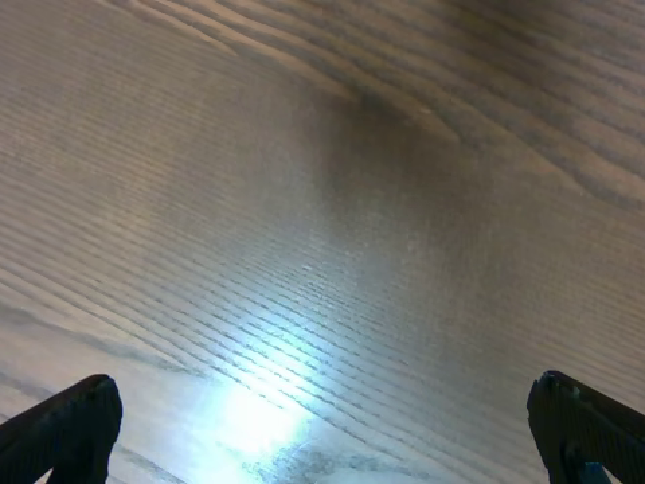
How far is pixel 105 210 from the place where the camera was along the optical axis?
261mm

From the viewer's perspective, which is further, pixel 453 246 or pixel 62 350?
pixel 62 350

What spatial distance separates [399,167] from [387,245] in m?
0.044

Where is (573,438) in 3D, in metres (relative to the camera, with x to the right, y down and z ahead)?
(0.046, 0.036, 0.080)

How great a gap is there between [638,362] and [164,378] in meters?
0.272

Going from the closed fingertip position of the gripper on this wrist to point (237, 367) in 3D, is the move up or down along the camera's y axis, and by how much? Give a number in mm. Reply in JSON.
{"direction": "down", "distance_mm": 40}

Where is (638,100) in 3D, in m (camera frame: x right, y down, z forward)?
(0.172, -0.077, 0.233)

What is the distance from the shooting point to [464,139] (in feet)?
0.793

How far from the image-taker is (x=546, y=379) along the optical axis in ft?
0.295

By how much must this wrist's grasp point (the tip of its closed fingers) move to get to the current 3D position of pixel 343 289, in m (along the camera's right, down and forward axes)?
(0.012, -0.007, 0.156)

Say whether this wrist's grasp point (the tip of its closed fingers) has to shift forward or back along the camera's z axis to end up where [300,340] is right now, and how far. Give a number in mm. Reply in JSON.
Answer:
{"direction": "forward", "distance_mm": 159}

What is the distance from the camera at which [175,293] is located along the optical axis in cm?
25.9

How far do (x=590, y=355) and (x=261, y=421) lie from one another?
0.192 meters

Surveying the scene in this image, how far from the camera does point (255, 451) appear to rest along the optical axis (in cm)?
26.0

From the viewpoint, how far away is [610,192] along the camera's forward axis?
0.776 feet

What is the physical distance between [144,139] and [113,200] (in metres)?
0.041

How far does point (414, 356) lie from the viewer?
0.818ft

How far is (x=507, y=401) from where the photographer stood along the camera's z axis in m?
0.246

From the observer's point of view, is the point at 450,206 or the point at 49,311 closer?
the point at 450,206

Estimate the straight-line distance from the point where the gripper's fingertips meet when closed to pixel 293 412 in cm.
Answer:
17.5

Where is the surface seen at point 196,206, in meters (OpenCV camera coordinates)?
(-0.073, -0.021, 0.256)

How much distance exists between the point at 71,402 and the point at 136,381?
204mm

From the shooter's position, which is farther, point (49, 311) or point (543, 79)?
point (49, 311)

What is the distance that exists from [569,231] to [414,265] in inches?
3.42

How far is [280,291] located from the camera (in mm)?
254
